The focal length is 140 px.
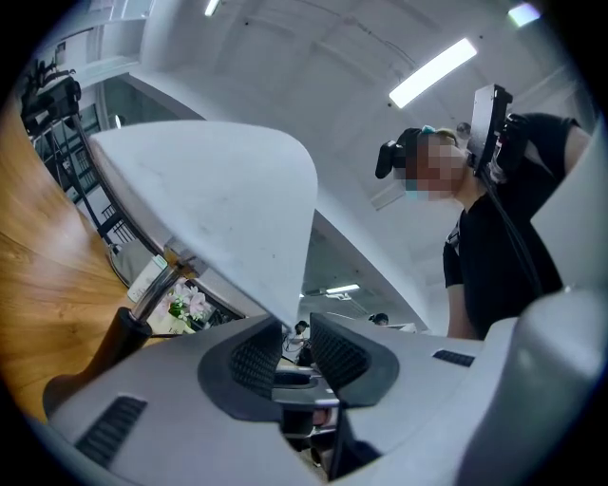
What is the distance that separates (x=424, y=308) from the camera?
93.72 inches

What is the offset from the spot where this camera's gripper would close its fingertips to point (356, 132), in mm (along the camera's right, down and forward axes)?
(804, -1729, 1671)

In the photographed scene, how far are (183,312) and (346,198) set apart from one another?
2142 mm

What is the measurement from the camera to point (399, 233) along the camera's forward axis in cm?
240.1

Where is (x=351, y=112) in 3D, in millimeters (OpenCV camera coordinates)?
(715, -1911, 1606)

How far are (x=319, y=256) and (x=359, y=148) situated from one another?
7.462ft

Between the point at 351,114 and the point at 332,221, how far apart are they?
170.3 centimetres

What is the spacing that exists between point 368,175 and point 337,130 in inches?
34.29

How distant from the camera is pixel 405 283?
7.117 feet

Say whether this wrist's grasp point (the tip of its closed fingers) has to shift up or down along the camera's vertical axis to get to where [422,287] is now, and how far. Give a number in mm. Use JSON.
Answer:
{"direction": "down", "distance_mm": 913}

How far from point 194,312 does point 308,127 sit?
2692 mm

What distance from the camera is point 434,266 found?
2398 millimetres

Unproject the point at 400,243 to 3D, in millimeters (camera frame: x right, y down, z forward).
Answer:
(1862, 15, 2438)

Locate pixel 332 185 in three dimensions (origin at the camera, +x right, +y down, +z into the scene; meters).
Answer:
(0.414, -0.821, 1.950)

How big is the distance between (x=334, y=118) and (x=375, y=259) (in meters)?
2.19

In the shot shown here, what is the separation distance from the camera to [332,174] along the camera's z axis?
80.28 inches

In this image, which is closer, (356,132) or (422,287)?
(356,132)

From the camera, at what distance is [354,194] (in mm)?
2170

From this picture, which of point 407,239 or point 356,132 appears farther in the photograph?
point 407,239

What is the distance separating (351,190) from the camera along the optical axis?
7.086ft

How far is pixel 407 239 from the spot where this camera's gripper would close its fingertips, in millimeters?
3036

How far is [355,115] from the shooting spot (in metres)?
1.62

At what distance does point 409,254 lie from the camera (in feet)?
8.38
